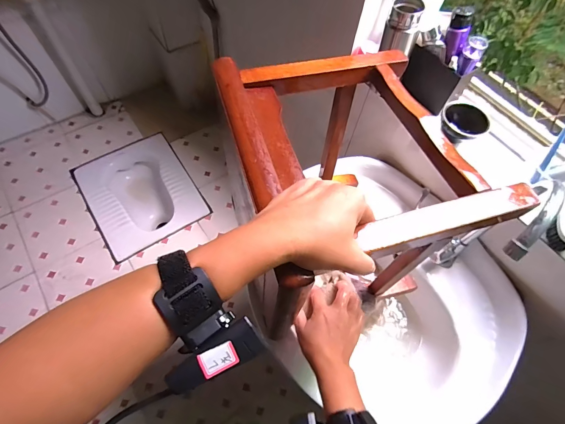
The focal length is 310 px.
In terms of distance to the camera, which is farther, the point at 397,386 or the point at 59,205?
the point at 59,205

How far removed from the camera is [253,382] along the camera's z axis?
1203 millimetres

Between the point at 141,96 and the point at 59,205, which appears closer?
the point at 59,205

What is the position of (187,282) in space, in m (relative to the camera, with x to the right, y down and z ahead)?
(-0.062, 0.046, 0.205)

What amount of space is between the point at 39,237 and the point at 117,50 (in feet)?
3.028

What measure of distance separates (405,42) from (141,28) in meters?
1.397

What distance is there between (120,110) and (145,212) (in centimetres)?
54.2

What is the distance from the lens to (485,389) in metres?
0.535

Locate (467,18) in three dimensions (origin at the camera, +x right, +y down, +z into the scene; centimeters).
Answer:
(31.5, -32.9, 53.3)

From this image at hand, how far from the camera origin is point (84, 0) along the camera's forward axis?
3.975 ft

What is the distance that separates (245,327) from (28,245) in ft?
4.409

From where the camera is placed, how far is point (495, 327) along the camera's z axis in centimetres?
59.5

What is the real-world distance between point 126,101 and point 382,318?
5.146 feet

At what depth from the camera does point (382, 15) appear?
64.0 cm

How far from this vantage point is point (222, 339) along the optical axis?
0.732 ft

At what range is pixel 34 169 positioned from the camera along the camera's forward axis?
135.1 cm

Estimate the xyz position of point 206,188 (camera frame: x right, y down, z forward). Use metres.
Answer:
(-0.342, -0.109, 1.410)

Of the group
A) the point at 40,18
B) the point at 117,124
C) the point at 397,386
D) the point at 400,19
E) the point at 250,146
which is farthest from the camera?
the point at 117,124

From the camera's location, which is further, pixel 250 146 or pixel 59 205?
pixel 59 205

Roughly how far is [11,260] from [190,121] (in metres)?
0.905

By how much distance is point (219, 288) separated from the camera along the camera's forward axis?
0.212 metres

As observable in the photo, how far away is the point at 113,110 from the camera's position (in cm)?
155.1

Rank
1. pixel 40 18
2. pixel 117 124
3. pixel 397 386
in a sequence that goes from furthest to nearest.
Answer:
pixel 117 124
pixel 40 18
pixel 397 386
